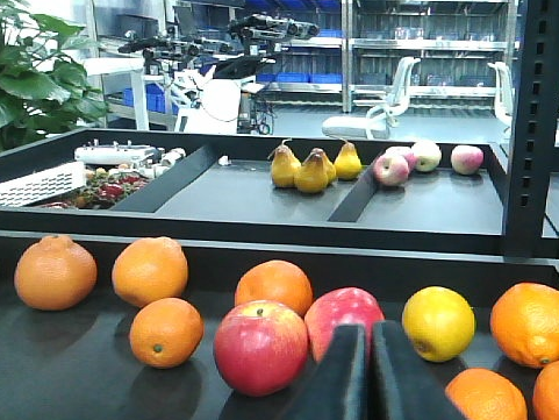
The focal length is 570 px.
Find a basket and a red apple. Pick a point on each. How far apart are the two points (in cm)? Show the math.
Basket: at (58, 180), depth ≈ 120.4 cm
Red apple: at (259, 349), depth ≈ 55.7 cm
Gap in the image plane ≈ 56.9 cm
Depth gap = 120.4 − 55.7 = 64.7 cm
Straight-line distance = √(gap in the image plane² + depth gap²) = √(56.9² + 64.7²) = 86.2 cm
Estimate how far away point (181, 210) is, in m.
1.174
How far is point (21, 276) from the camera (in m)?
0.733
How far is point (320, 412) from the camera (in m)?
0.081
